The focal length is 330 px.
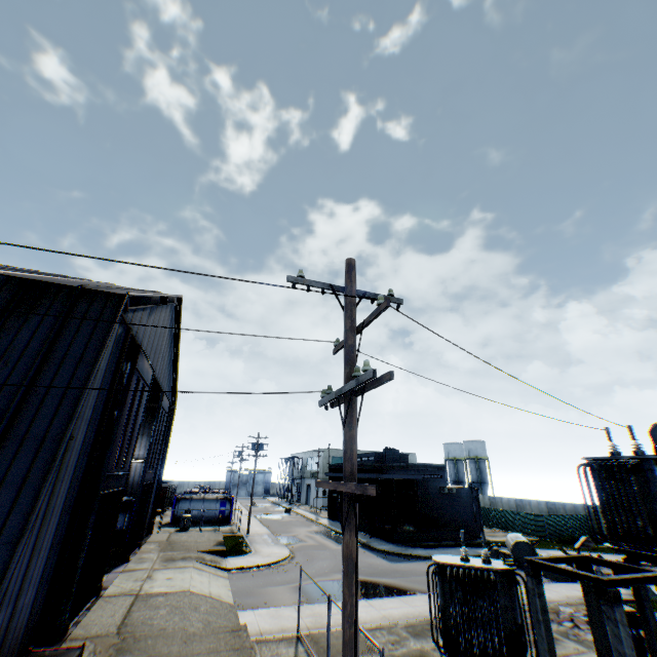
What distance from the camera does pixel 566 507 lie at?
40031 millimetres

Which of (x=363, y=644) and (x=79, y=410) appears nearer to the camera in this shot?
(x=79, y=410)

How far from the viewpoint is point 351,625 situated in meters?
4.05

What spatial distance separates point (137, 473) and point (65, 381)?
1000 inches

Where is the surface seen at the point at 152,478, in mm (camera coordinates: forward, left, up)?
(25359, 13591, -11610)

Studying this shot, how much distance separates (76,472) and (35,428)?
9.47ft

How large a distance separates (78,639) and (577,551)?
1171 inches

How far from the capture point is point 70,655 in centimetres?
787

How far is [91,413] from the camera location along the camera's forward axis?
1103cm

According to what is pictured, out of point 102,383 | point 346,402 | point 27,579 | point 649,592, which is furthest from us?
point 649,592

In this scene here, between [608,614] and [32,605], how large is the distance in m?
14.8

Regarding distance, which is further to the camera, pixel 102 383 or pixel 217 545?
pixel 217 545

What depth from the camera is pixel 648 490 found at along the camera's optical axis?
34.0 ft

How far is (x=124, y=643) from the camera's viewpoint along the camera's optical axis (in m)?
10.9

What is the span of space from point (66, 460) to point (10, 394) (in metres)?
2.39

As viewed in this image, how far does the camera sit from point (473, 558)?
12.7m

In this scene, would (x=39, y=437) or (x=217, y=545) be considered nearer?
(x=39, y=437)

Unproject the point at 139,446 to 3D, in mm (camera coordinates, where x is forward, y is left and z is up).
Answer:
(30125, 17369, -10779)

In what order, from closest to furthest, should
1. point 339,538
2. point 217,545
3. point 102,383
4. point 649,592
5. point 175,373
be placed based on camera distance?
point 102,383, point 649,592, point 217,545, point 175,373, point 339,538

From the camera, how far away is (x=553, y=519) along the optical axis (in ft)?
119

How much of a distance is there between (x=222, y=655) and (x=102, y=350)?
404 inches

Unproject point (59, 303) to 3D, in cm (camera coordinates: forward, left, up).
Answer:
(1066, 874, 82)

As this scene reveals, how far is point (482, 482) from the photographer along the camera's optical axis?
2413 inches
